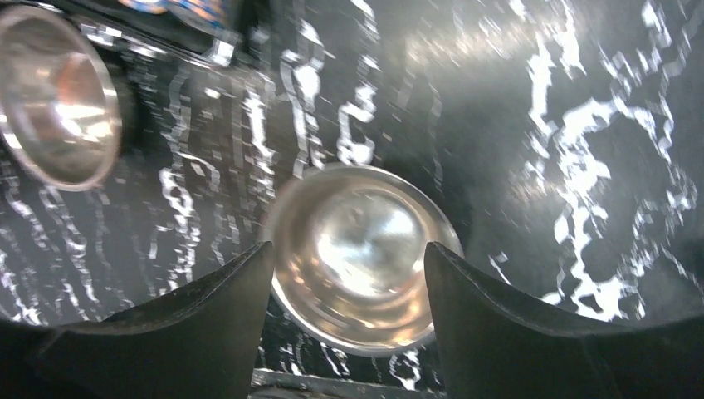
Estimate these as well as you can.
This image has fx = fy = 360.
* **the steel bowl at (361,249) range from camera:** 26 cm
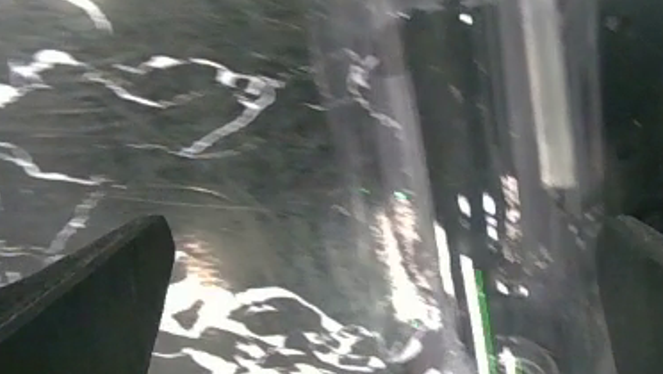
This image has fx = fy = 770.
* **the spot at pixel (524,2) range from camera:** 20 cm
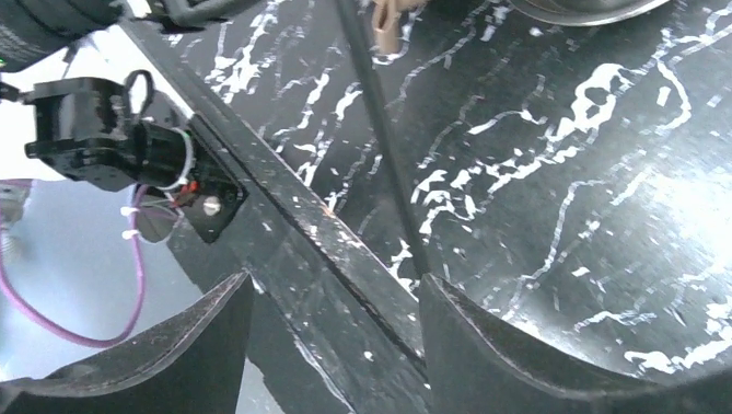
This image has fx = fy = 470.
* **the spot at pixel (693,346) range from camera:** 27 cm
